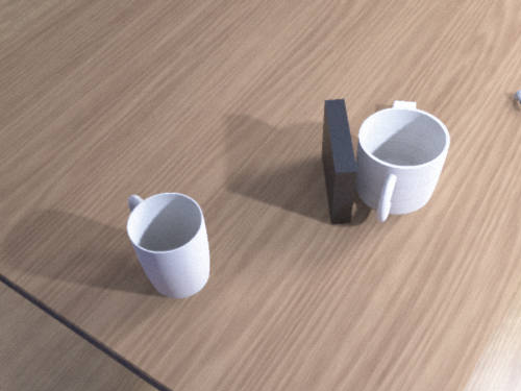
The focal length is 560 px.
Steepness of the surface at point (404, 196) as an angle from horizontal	87°
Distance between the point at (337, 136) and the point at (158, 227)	0.21 m
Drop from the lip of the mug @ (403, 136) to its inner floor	0.08 m
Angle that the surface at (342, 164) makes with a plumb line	90°
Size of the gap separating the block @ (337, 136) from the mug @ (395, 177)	0.01 m
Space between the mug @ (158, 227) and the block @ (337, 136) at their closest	0.14 m
